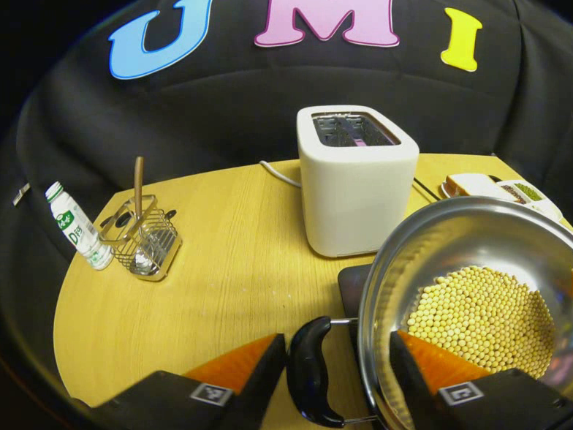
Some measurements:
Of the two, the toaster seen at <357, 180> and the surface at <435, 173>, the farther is the surface at <435, 173>.
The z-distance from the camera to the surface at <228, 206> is 0.392 meters.
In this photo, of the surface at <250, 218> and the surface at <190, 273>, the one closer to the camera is the surface at <190, 273>.
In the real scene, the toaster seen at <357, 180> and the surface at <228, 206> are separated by 0.250 meters, point to point.
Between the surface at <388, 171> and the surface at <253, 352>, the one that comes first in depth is the surface at <253, 352>.
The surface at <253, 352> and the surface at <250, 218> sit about 0.273 meters from each other.
